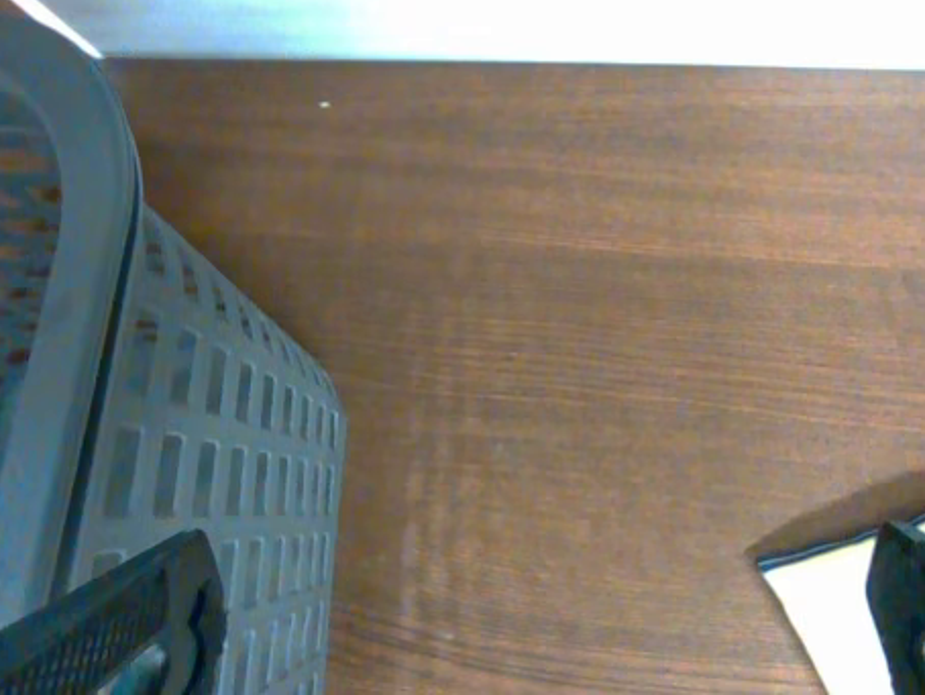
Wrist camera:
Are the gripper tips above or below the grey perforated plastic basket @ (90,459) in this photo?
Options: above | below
below
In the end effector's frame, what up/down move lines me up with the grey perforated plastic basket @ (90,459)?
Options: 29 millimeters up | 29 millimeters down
29 millimeters down
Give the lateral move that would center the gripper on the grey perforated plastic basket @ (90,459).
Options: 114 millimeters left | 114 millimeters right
114 millimeters left
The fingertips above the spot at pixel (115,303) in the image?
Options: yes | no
no
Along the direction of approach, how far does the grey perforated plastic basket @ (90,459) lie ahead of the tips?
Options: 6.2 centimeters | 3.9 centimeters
6.2 centimeters
